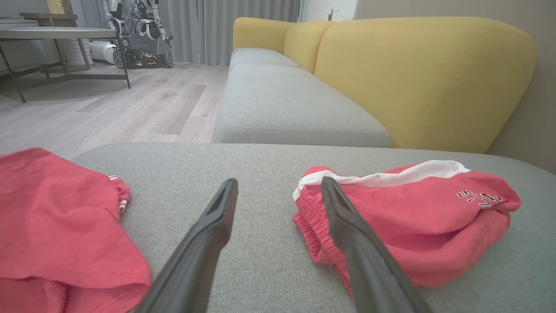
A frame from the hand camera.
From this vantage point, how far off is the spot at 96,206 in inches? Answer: Around 8.6 inches.
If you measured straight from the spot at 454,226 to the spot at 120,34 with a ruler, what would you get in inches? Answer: Around 143.0 inches.
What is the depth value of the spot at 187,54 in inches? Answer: Around 127.6 inches.
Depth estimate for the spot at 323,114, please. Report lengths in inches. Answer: Around 26.5 inches.
